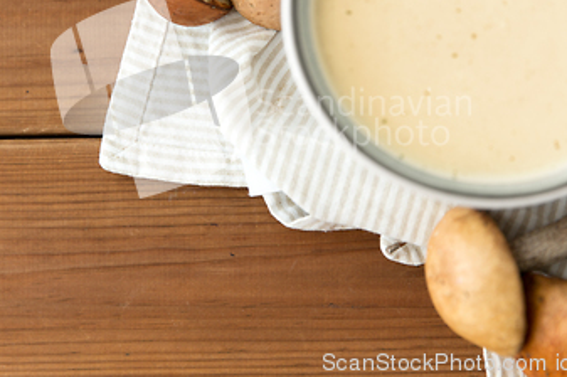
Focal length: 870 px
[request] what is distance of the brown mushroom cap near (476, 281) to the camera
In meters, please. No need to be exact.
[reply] Depth: 0.36 meters.
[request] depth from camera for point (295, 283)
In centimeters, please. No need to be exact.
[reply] 43 centimeters from the camera.
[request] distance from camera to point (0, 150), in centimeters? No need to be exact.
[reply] The camera is 44 centimeters from point (0, 150).
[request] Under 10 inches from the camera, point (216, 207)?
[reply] no
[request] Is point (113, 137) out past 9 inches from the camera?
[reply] yes
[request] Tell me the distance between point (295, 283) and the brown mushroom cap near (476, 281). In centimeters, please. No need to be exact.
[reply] They're about 10 centimeters apart.
